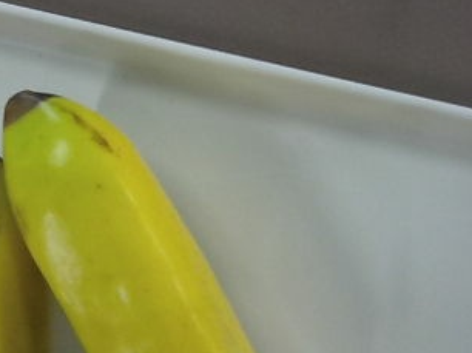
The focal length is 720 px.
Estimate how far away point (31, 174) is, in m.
0.166
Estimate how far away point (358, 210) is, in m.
0.189
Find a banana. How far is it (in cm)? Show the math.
Location: (130, 276)
Endpoints: (68, 317), (200, 249)
Apparent size = √((200 - 68)² + (317 - 249)²) = 148 px
Physical size ≈ 3.3 cm
Depth = focal length × physical size / apparent size = 720 × 3.3 / 148 = 16.1 cm
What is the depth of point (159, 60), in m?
0.200
